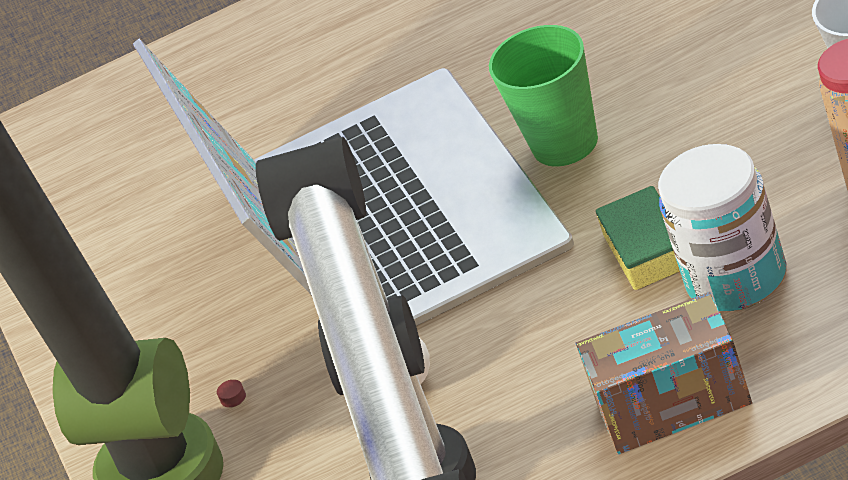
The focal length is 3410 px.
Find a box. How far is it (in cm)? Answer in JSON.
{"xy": [664, 372], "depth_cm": 276.9}
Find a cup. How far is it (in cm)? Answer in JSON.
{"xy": [548, 92], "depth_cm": 303.5}
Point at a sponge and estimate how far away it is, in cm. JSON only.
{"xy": [639, 237], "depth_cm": 295.5}
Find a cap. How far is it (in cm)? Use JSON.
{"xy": [231, 393], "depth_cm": 298.7}
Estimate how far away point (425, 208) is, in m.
3.096
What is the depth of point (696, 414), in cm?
280.5
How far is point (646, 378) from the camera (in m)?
2.768
